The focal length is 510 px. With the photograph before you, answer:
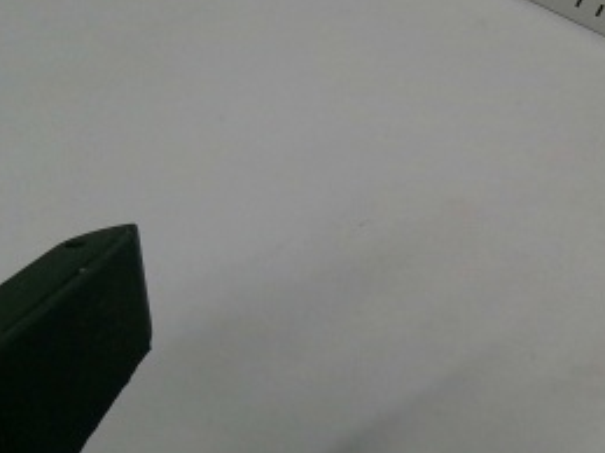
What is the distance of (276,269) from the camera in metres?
0.178

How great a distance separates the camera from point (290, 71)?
241mm

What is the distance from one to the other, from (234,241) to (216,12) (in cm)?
13.9

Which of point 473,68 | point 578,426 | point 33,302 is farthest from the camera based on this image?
point 473,68

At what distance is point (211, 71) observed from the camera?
0.777ft

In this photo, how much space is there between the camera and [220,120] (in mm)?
219

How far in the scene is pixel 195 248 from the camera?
182 millimetres

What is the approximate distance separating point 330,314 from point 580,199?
12.1 cm

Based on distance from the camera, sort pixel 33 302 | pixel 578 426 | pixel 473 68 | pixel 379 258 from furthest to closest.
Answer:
1. pixel 473 68
2. pixel 379 258
3. pixel 578 426
4. pixel 33 302

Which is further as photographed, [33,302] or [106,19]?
[106,19]

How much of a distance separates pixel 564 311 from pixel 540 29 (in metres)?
0.183

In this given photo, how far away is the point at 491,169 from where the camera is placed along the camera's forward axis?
21.1cm

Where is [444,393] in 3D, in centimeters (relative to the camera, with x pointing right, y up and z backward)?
(4.5, -5.3, -15.5)

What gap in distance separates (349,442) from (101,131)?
5.96 inches

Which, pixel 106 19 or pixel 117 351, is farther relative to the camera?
pixel 106 19

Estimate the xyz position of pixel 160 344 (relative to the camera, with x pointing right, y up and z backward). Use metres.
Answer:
(-0.043, -0.036, -0.161)

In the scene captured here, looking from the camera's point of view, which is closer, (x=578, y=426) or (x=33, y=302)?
(x=33, y=302)

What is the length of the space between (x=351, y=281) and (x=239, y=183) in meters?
0.059

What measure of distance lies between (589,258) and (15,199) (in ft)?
0.701

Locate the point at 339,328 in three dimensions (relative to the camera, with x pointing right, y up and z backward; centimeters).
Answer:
(1.3, -3.3, -16.6)

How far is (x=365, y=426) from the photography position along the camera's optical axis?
0.486 feet

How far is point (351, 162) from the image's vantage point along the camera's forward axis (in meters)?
0.209

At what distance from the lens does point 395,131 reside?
0.221m
